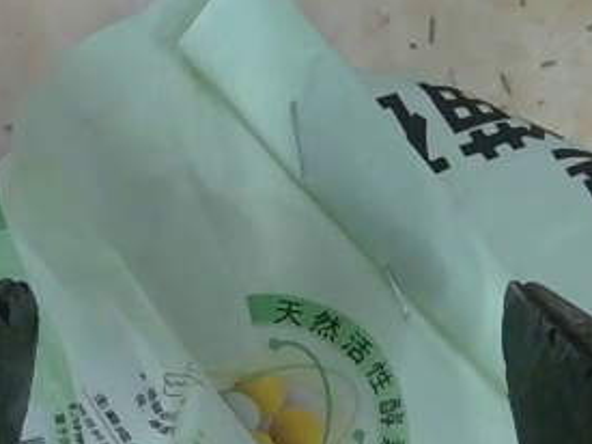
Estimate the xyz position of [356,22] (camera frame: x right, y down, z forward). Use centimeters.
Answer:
(2.3, -7.6, 35.2)

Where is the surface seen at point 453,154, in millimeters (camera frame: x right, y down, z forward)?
(35, -15, 211)

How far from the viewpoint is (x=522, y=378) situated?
14.1 cm

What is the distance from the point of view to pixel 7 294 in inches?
5.49

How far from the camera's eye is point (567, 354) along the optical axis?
12.1cm

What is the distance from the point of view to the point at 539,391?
132mm

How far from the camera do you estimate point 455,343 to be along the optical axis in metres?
0.173

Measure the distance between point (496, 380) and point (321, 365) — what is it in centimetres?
3.2

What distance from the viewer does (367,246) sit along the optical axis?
17.2cm

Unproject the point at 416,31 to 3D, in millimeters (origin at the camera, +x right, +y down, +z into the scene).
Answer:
(46, -74, 361)

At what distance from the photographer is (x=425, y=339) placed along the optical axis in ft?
0.565

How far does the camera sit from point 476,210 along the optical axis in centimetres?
20.2

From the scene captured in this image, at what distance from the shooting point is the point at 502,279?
0.183m
